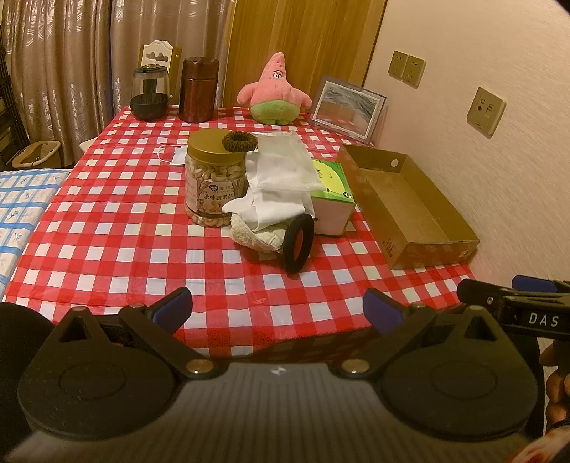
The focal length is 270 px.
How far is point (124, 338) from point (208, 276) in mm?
283

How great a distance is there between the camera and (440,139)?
1.771 feet

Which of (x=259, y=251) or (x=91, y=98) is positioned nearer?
(x=259, y=251)

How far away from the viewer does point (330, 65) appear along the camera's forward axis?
80.2 centimetres

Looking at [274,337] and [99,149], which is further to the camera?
[99,149]

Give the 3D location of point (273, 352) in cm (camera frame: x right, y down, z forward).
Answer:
(-0.6, 15.9, 30.9)

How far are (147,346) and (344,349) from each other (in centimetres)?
36.0

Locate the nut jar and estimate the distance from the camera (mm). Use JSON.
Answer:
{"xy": [214, 182], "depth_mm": 374}

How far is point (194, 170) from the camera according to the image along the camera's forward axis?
0.371 metres

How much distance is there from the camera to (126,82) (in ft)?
4.388

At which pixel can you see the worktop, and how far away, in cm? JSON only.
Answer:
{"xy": [118, 228], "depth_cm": 38.0}

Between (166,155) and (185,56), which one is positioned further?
(185,56)

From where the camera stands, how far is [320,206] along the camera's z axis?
1.333 feet

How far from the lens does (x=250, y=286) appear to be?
35.4 centimetres

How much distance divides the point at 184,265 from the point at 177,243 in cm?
4.5

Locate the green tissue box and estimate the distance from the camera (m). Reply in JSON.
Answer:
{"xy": [333, 199], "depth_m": 0.399}

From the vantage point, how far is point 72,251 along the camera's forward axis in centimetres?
32.3

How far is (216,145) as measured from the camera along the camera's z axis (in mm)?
365

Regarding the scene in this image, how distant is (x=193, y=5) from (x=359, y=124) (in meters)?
1.299

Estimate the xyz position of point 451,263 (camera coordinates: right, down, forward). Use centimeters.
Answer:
(35.2, 7.5, 45.1)
